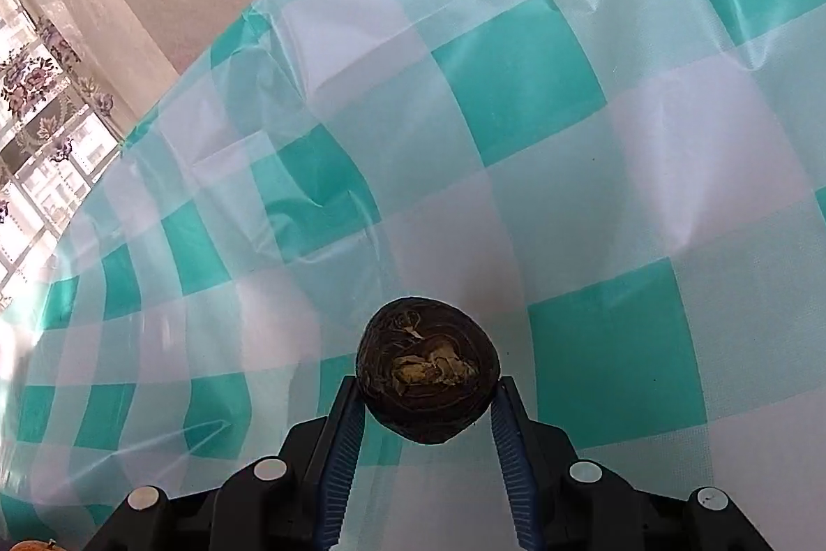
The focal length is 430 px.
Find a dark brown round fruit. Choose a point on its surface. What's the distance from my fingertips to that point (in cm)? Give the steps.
Where the fingertips would meet: pixel (431, 401), depth ≈ 12.9 cm
Dark brown round fruit: pixel (429, 380), depth ≈ 11.0 cm
Ahead = object depth - fingertip depth = 11.0 - 12.9 = -1.9 cm
Right of the fingertips ≈ -0.1 cm
Down from the fingertips ≈ -1.1 cm
Straight-line distance = √(ahead² + right² + down²) = √((-1.9)² + (-0.1)² + (-1.1)²) = 2.2 cm
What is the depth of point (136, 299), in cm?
28.1
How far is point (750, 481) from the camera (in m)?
0.084
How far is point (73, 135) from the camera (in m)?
0.754
